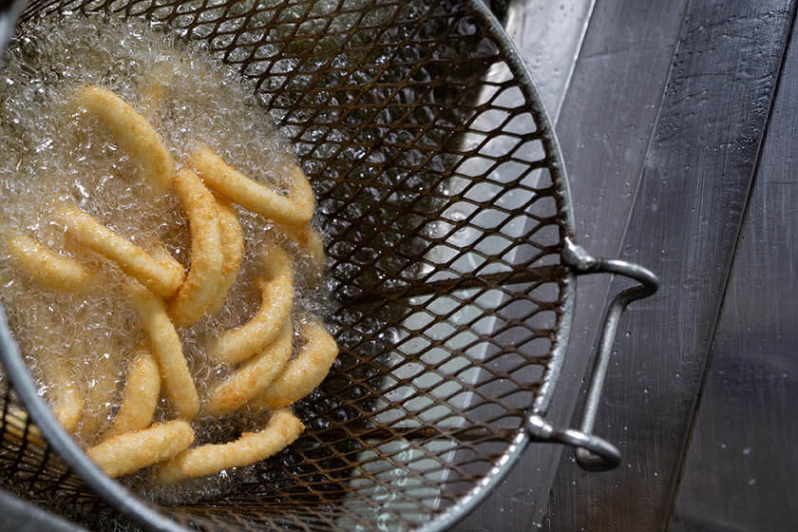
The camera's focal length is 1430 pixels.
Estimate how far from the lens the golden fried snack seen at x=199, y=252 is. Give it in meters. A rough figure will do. I'd say 0.63m.
